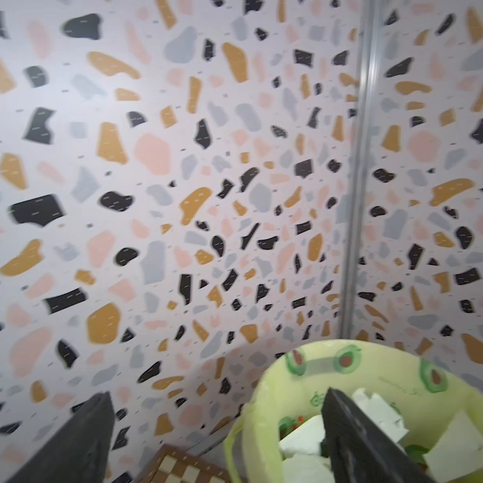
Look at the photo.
Is the lined white receipt scrap at (461, 453) right of the gripper or left of it?
Right.
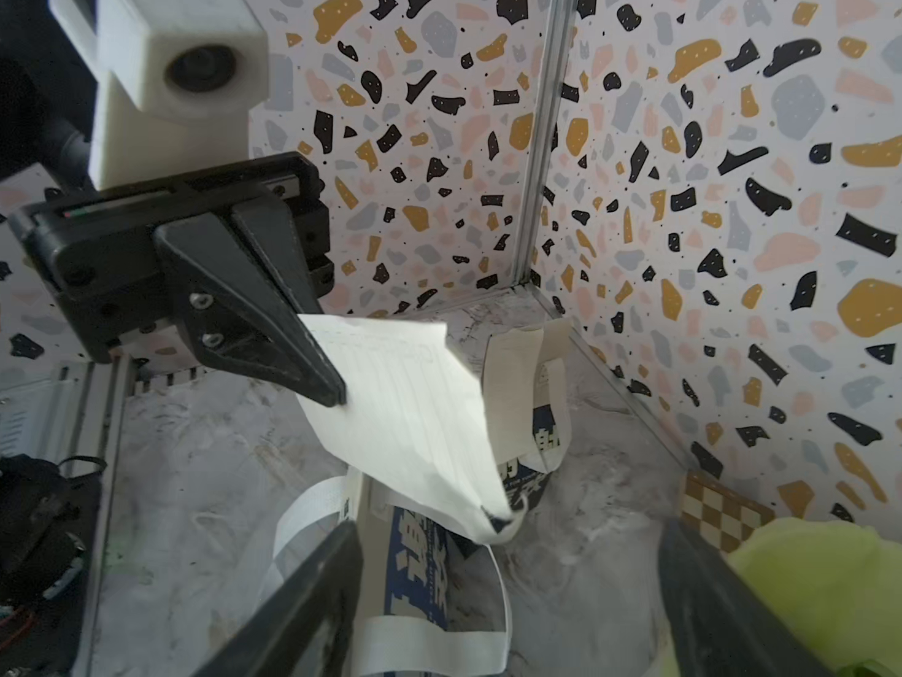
Is the lined white receipt scrap at (408, 429) right of the gripper or left of it?
Left.
